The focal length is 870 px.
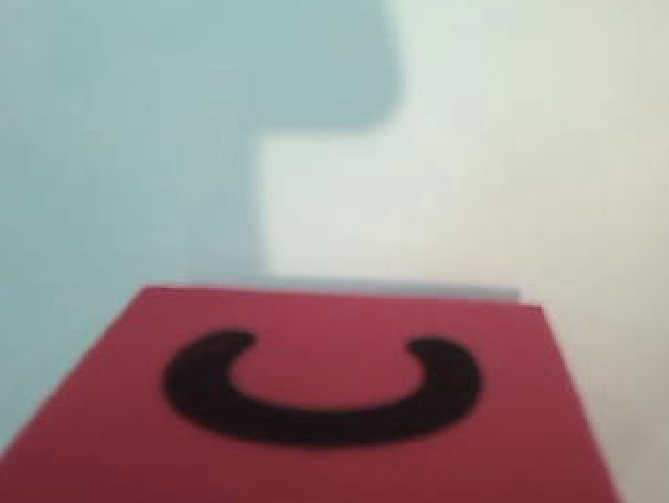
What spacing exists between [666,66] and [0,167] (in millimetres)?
87

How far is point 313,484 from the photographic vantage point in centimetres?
6.5

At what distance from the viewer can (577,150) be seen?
0.110 m

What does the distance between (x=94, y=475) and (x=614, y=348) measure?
0.242 feet

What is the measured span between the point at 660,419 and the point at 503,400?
0.049m

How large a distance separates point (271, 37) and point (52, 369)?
55 millimetres

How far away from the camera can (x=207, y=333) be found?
9.4 centimetres

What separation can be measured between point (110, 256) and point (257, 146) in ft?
0.082

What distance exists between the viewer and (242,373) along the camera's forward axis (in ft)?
0.276

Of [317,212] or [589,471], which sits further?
[317,212]

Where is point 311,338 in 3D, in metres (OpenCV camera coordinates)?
(-0.002, 0.009, 0.093)

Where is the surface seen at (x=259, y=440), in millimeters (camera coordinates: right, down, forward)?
(-6, 15, 72)

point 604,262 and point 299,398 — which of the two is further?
point 604,262

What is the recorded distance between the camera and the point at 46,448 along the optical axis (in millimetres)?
72

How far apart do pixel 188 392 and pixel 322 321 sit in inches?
0.87

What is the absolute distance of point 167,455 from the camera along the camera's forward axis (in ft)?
0.230

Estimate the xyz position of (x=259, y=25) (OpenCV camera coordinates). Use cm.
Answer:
(-0.9, -2.8, 11.1)

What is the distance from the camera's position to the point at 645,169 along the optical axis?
0.360 ft

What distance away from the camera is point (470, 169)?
112mm

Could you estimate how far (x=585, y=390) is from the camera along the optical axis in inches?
4.63
